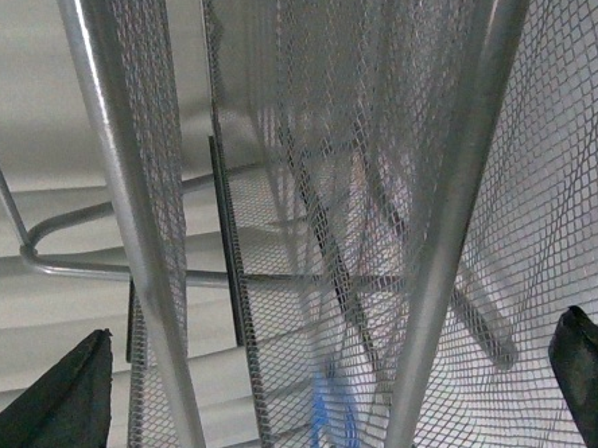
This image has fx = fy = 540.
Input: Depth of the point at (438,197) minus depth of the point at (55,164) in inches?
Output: -14.5 inches.
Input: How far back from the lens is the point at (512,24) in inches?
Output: 2.8 inches.
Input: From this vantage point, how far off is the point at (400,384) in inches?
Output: 4.7 inches.
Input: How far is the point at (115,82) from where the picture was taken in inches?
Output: 3.1 inches.
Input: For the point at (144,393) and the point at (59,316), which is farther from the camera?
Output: The point at (59,316).
